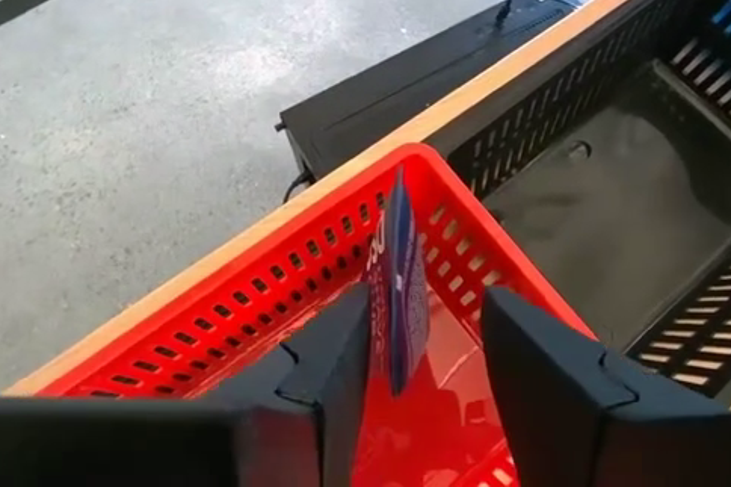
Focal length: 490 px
**Please report the distance between the fingertips and the black bin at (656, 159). Answer in millimetres. Digits only.**
161

